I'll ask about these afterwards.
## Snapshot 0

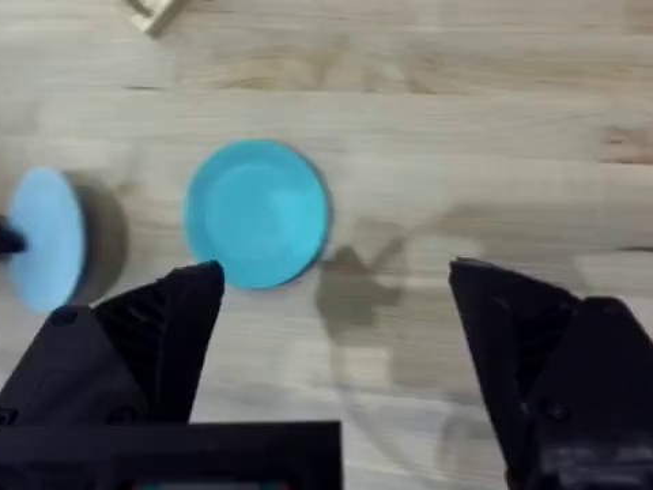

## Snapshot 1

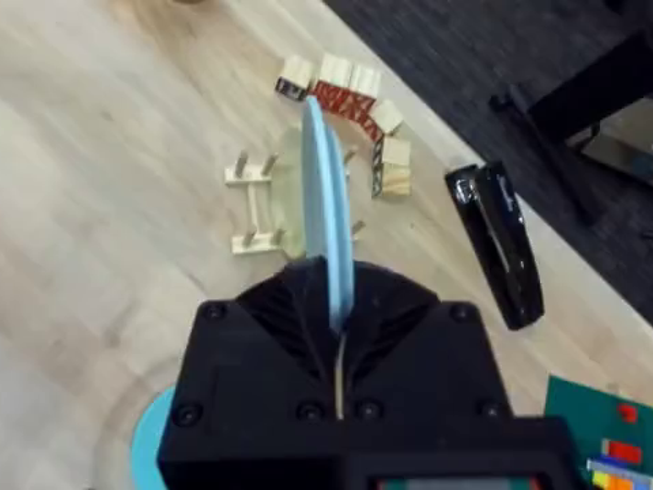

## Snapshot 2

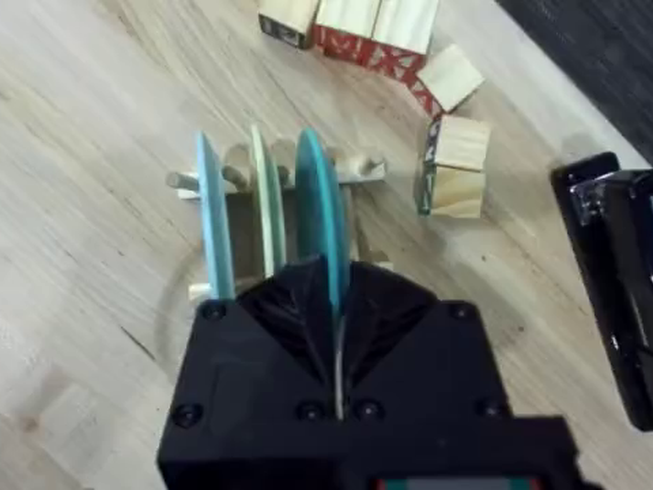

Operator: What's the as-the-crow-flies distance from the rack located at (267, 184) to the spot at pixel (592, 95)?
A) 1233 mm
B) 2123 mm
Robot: A) 1233 mm
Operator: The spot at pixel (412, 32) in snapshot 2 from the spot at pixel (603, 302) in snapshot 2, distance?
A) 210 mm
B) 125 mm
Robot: A) 210 mm
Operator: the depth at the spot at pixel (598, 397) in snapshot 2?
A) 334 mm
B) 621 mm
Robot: A) 334 mm
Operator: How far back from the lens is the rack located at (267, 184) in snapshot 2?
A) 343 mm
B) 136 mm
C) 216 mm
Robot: C) 216 mm
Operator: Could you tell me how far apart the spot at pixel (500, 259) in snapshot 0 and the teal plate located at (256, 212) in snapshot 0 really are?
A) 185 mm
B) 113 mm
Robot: A) 185 mm
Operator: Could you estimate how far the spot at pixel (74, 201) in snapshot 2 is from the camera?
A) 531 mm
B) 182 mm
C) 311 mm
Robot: C) 311 mm
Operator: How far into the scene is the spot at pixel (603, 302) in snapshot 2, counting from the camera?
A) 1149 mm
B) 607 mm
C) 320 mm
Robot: C) 320 mm
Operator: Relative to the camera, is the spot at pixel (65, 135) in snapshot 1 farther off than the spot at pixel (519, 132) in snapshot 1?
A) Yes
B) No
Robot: B) No
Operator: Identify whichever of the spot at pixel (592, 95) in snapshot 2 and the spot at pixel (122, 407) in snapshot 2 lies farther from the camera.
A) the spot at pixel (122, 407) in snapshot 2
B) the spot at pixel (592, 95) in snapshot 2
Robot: B) the spot at pixel (592, 95) in snapshot 2
